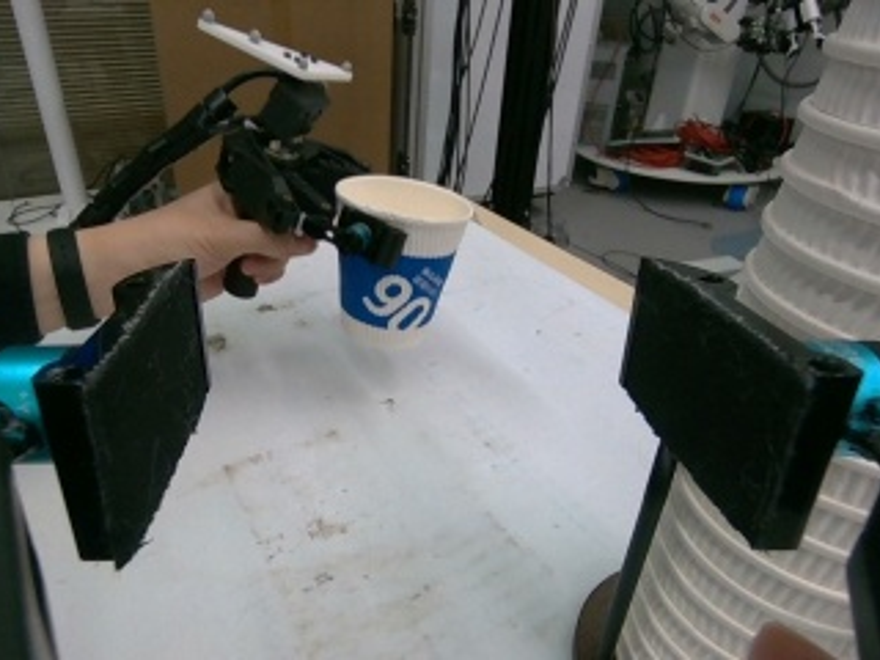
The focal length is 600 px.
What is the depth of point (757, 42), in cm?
270.3
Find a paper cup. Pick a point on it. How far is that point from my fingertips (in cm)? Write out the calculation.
Where the fingertips would meet: at (415, 364), depth: about 11.2 cm
Paper cup: at (391, 295), depth: about 35.8 cm
Ahead = object depth - fingertip depth = 35.8 - 11.2 = 24.6 cm
Right of the fingertips: about 0.5 cm
Down from the fingertips: about -2.6 cm
Distance = sqrt(ahead^2 + right^2 + down^2) = sqrt(24.6^2 + 0.5^2 + (-2.6)^2) = 24.7 cm
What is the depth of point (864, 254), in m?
0.13
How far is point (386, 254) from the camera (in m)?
0.33
